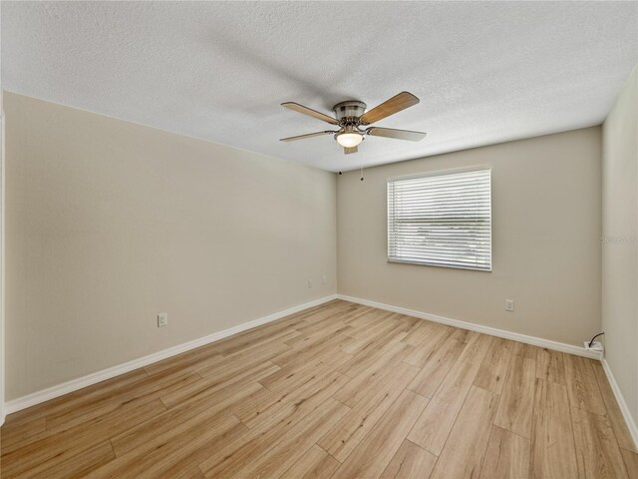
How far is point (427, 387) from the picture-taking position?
2141 millimetres

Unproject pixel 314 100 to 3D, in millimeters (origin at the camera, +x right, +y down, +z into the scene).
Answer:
(-34, -1061, 1973)

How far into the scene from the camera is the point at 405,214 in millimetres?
3883

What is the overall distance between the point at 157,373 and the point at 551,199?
4.28m

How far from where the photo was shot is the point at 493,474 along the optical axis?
1386 millimetres

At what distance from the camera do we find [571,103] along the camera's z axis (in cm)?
203

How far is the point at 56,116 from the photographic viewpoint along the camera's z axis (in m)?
2.04

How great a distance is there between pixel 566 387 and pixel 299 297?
304 cm

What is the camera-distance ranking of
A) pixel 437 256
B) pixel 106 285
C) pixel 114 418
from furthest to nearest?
pixel 437 256 → pixel 106 285 → pixel 114 418

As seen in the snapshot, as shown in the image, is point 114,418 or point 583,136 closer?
point 114,418

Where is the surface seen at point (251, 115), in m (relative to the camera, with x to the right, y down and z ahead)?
(-0.58, -1.08, 2.24)

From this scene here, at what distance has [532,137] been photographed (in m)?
2.80

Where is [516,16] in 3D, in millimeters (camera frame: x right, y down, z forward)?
(916, -1031, 1196)

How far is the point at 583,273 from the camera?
8.51ft

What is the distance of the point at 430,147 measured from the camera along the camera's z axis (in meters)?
3.14

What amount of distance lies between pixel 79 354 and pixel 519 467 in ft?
10.5

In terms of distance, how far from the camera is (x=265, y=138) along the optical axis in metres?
2.83

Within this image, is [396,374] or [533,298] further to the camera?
[533,298]

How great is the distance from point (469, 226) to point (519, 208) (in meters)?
0.55

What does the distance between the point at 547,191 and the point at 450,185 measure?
990mm

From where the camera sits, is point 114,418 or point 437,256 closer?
point 114,418

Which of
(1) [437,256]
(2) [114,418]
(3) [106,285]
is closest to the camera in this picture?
(2) [114,418]

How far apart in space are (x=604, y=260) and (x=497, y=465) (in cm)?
218
